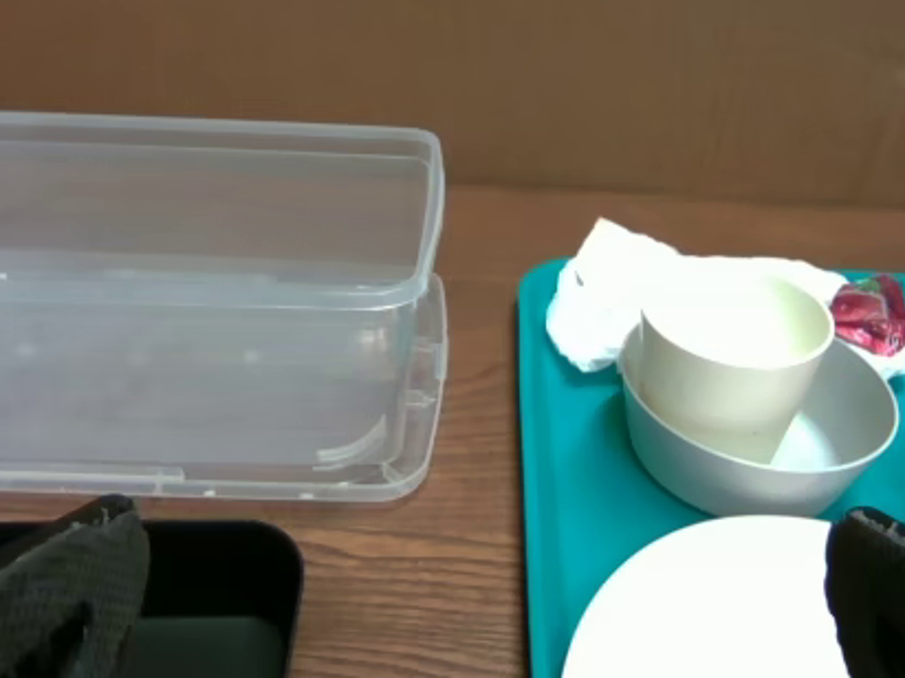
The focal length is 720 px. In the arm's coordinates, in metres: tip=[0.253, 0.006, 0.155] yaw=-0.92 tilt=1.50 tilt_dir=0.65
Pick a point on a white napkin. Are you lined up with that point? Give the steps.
White napkin: at (617, 263)
Spot straight below the gripper: below the picture
Offset right in the picture ≈ 0.087 m
Offset up in the picture ≈ 0.329 m
Picture right, in the arm's axes = (cos(yaw), sin(yaw)) = (cos(-0.92), sin(-0.92)) = (0.606, -0.796)
Picture up, in the arm's axes = (-sin(yaw), cos(yaw)) = (0.796, 0.606)
Move = offset right · picture right + offset up · picture up = 0.087 · (0.606, -0.796) + 0.329 · (0.796, 0.606) = (0.315, 0.130) m
Goal = tip + move = (0.253, 0.006) + (0.315, 0.130) = (0.568, 0.136) m
Length of the move = √(0.315² + 0.130²) = 0.341 m
Lined up (within 0.02 m)? 0.341 ≥ 0.02, so no
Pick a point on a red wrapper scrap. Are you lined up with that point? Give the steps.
Red wrapper scrap: at (868, 307)
Spot straight below the gripper: below the picture
Offset right in the picture ≈ 0.222 m
Offset up in the picture ≈ 0.278 m
Picture right, in the arm's axes = (cos(yaw), sin(yaw)) = (cos(-0.92), sin(-0.92)) = (0.606, -0.796)
Picture up, in the arm's axes = (-sin(yaw), cos(yaw)) = (0.796, 0.606)
Move = offset right · picture right + offset up · picture up = 0.222 · (0.606, -0.796) + 0.278 · (0.796, 0.606) = (0.356, -0.008) m
Goal = tip + move = (0.253, 0.006) + (0.356, -0.008) = (0.609, -0.002) m
Length of the move = √(0.356² + (-0.008)²) = 0.356 m
Lined up (within 0.02 m)? 0.356 ≥ 0.02, so no
